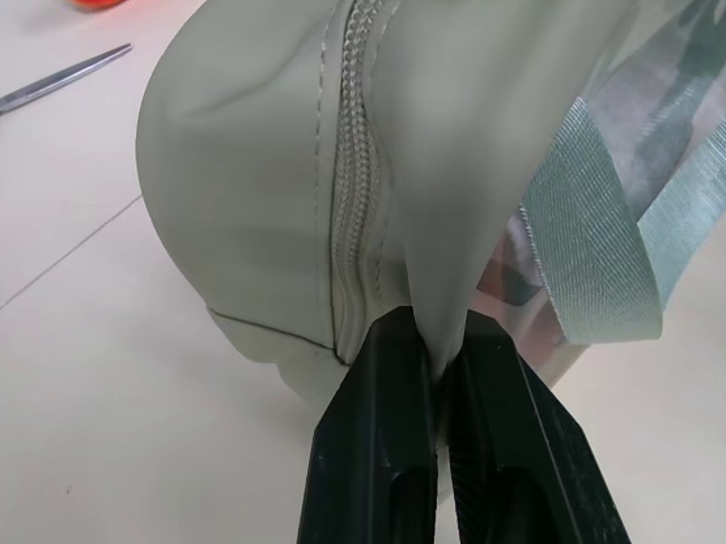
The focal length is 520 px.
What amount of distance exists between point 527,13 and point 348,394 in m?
0.057

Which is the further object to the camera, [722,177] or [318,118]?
[722,177]

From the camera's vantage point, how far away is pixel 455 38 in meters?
0.072

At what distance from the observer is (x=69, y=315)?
0.254 meters

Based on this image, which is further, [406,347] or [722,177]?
[722,177]

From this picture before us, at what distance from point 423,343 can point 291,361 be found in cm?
6.5

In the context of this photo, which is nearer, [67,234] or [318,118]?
[318,118]

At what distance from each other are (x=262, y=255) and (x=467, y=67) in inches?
2.18

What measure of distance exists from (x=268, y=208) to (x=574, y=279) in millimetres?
66

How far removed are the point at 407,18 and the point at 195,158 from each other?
0.044 metres

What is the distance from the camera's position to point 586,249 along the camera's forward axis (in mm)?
107

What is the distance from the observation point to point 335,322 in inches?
4.47

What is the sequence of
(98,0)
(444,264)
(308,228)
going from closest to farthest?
(444,264), (308,228), (98,0)

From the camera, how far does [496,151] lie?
0.214 feet

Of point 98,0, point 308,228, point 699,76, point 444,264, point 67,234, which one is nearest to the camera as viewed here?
point 444,264

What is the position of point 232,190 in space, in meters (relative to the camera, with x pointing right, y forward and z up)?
(-0.024, 0.096, 0.015)

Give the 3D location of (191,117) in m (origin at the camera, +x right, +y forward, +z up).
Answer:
(-0.030, 0.092, 0.027)

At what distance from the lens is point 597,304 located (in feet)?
0.372

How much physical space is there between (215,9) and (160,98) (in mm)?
20

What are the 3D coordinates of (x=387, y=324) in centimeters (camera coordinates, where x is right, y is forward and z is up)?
(0.4, 8.1, -0.8)

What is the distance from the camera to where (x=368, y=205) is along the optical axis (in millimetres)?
87

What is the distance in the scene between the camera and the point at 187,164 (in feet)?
0.314

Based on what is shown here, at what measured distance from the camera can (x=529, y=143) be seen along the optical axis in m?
0.066
